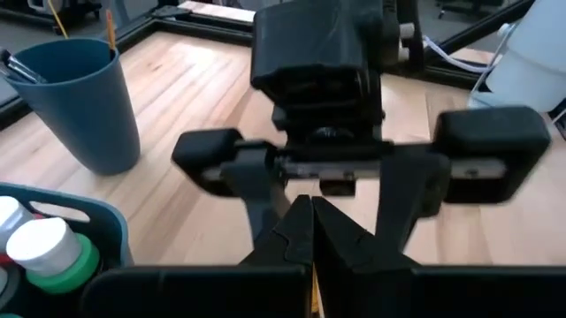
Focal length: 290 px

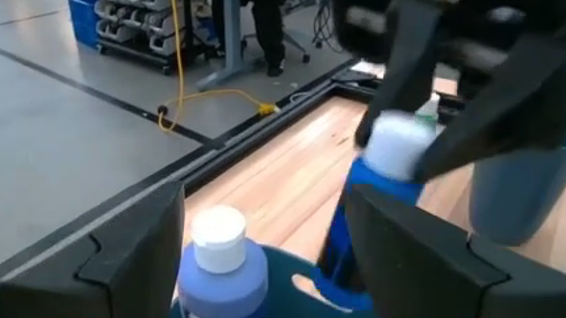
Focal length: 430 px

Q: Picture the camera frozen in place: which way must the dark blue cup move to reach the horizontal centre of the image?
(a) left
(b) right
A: a
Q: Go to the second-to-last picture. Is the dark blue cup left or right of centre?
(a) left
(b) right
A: a
